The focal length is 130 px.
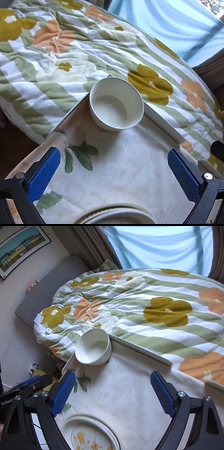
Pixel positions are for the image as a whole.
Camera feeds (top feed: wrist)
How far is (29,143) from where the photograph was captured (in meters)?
0.800

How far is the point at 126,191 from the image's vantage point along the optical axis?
22.5 cm

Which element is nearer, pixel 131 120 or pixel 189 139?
pixel 131 120

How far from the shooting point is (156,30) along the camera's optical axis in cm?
102.2

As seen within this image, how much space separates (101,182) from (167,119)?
0.476 m

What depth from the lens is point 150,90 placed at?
0.639 m

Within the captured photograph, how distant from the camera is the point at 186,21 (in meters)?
0.812

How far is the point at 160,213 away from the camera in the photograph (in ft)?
0.718

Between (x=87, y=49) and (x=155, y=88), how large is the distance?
1.388 feet

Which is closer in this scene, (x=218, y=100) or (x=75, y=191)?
(x=75, y=191)

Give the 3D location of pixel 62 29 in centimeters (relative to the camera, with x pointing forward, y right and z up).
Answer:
(62.0, -30.2, 50.3)

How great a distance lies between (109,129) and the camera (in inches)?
9.93

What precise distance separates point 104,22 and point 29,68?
24.56 inches

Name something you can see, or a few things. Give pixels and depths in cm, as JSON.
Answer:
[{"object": "table", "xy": [164, 122], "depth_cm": 30.1}, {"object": "small white bowl", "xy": [116, 104], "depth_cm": 29.6}, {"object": "white cloth", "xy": [125, 168], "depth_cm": 24.9}, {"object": "flowered quilt", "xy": [64, 53], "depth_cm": 56.6}]

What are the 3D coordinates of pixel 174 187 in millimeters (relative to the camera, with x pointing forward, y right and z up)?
(261, 160, -196)

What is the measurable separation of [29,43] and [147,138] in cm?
68.1

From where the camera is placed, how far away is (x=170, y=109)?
637mm

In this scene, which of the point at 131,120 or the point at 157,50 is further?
the point at 157,50
